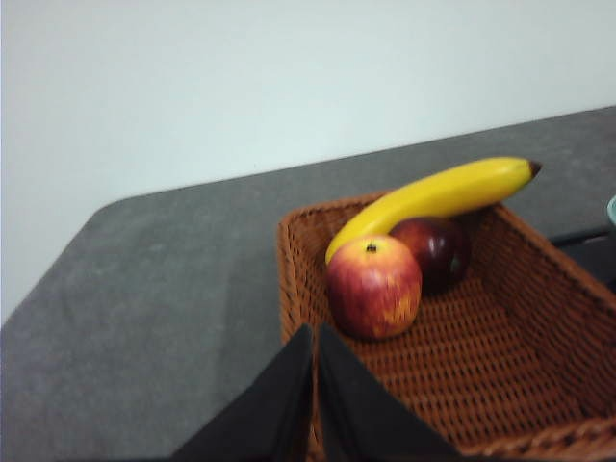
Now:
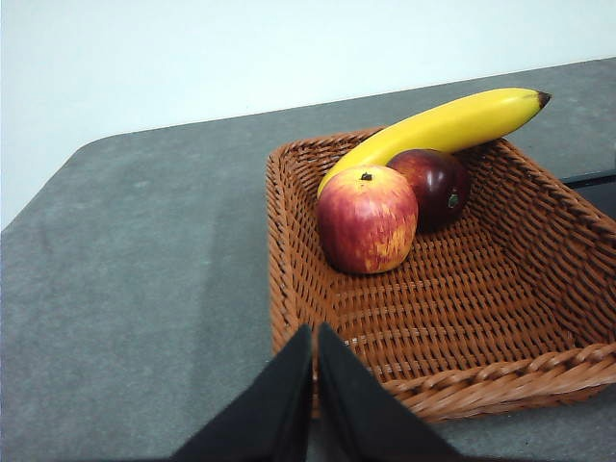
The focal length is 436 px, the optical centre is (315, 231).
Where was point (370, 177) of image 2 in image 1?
[374, 249]
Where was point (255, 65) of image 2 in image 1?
[263, 129]
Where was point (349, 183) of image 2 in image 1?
[356, 255]
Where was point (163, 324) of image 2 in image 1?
[180, 394]
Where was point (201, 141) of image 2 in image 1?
[213, 201]
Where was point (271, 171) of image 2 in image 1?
[281, 239]
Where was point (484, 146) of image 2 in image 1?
[482, 211]
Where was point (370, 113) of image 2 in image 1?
[373, 169]
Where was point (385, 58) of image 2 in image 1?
[385, 117]
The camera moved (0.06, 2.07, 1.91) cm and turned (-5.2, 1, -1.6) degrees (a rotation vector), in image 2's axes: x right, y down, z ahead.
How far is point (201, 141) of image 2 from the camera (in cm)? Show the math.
Match in image 1: (213, 201)
Lens distortion: small
Without the rotation = (213, 201) rotated by (5.2, -1, 1.6) degrees = (205, 158)
Shift in y = 158 - 141 = 17 px
Pixels from centre = 158 - 231 = -73 px
Depth = (focal length * move down - pixels from centre * move ahead) / shift = (436 * 2.07 - (-73) * 1.91) / 17 = (902.52 - (-139.43)) / 17 = 1041.95 / 17 = 61.3 cm
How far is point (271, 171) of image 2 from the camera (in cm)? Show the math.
Match in image 1: (281, 239)
Lens distortion: small
Without the rotation = (281, 239) rotated by (5.2, -1, 1.6) degrees = (274, 198)
Shift in y = 198 - 171 = 27 px
Pixels from centre = 198 - 231 = -33 px
Depth = (focal length * move down - pixels from centre * move ahead) / shift = (436 * 2.07 - (-33) * 1.91) / 27 = (902.52 - (-63.03)) / 27 = 965.55 / 27 = 35.8 cm
